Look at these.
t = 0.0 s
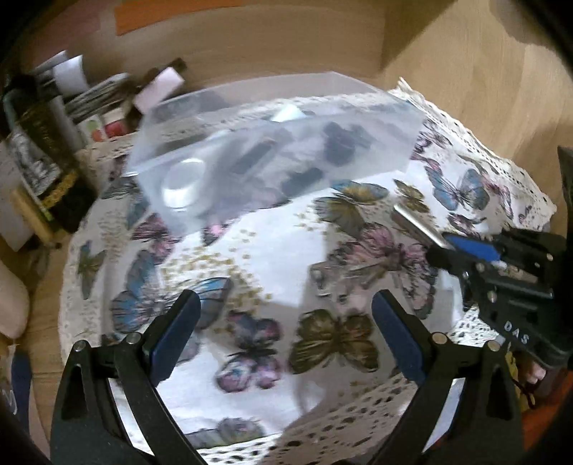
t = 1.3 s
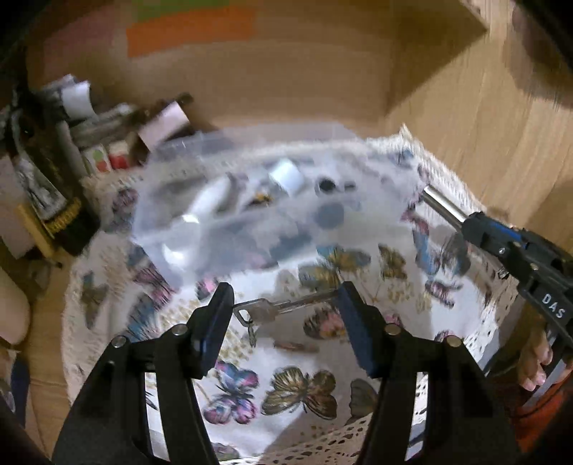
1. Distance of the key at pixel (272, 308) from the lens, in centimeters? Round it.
Approximately 12 centimetres.
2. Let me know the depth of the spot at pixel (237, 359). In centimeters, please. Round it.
Approximately 15 centimetres.
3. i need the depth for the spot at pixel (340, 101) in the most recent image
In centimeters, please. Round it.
Approximately 39 centimetres.
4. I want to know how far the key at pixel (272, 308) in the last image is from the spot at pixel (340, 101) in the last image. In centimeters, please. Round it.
Approximately 43 centimetres.
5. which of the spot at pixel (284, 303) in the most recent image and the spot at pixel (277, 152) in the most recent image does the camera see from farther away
The spot at pixel (277, 152) in the most recent image.
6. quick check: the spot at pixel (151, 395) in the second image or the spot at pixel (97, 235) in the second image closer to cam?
The spot at pixel (151, 395) in the second image.
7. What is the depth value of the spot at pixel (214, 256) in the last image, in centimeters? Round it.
Approximately 17 centimetres.
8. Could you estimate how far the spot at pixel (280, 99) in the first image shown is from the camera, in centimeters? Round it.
Approximately 28 centimetres.
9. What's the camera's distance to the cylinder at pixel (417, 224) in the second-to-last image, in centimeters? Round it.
Approximately 16 centimetres.
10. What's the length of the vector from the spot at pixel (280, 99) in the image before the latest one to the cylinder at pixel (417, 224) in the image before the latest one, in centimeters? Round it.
Approximately 25 centimetres.
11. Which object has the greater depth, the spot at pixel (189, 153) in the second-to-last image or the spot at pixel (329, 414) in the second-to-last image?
The spot at pixel (189, 153) in the second-to-last image.
